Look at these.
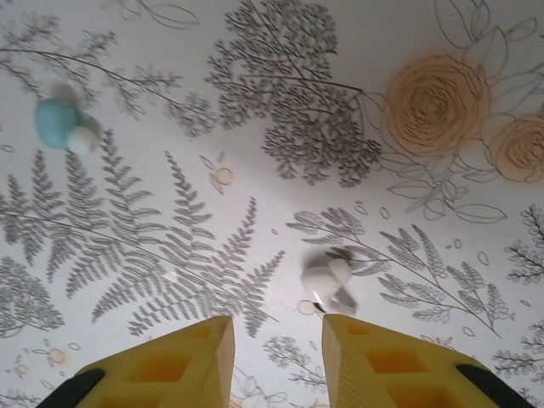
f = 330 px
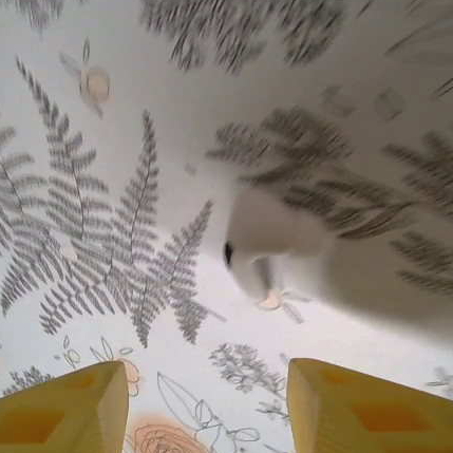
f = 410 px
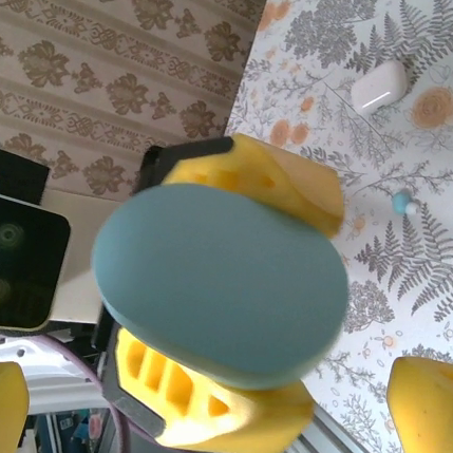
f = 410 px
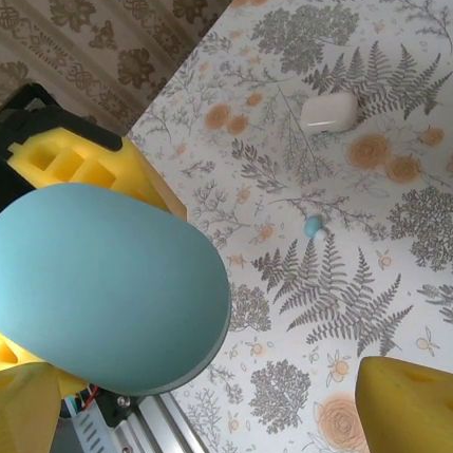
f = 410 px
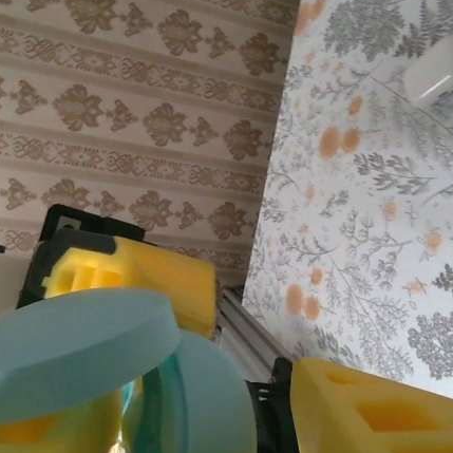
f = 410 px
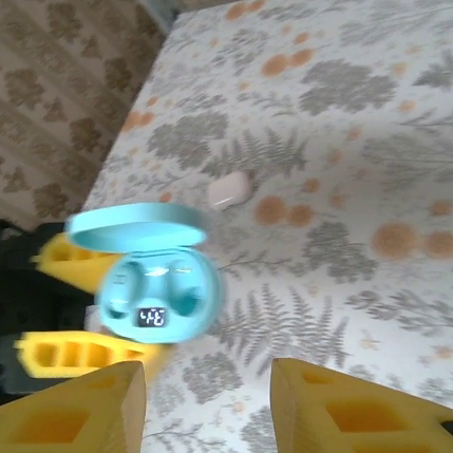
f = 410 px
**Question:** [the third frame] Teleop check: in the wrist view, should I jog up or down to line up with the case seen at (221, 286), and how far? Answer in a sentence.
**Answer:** In the gripper frame, the vertical correction needed to align with the case seen at (221, 286) is 1.0 inches up.

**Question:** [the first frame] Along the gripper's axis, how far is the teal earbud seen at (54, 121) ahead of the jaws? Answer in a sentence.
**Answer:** Measured along the approach axis, the fingertips are short of the teal earbud seen at (54, 121) by 2.8 inches.

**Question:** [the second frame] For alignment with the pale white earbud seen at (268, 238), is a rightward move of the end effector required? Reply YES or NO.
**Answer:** YES

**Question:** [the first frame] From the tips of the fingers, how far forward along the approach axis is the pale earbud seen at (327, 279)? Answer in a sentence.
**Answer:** The gripper's remaining advance to be level with the pale earbud seen at (327, 279) is 2.2 inches.

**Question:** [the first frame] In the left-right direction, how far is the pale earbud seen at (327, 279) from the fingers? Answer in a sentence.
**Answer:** Compared with the fingertips, the pale earbud seen at (327, 279) sits off to the side by 0.9 inches right.

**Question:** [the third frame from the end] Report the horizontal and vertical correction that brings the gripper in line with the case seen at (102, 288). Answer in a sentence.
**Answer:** Before approaching the case seen at (102, 288), the arm must first move 0.8 inches left and 1.0 inches up.

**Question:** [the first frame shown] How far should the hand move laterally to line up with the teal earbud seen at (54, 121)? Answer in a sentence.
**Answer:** I need to move sideways to line up with the teal earbud seen at (54, 121), and the move is 3.7 inches left.

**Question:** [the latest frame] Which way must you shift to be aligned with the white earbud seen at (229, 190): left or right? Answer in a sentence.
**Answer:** To reach the white earbud seen at (229, 190), the hand has to go right.

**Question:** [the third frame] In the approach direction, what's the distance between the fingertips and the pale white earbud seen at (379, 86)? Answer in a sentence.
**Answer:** The axial distance from the jaws to the pale white earbud seen at (379, 86) is 14.5 inches.

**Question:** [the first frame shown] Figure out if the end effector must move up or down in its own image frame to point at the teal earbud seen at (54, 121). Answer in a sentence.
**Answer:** In the camera picture, the jaws need to travel toward the teal earbud seen at (54, 121) by going up.

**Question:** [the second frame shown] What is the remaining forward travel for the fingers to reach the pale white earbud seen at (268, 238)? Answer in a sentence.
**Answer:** Depth-wise, along the approach, the pale white earbud seen at (268, 238) lies in front of the fingers by 1.0 inches.

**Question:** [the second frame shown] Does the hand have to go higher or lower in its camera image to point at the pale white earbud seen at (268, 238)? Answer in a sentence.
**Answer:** Judging by the wrist camera, the tool tip reaches alignment with the pale white earbud seen at (268, 238) by moving up.

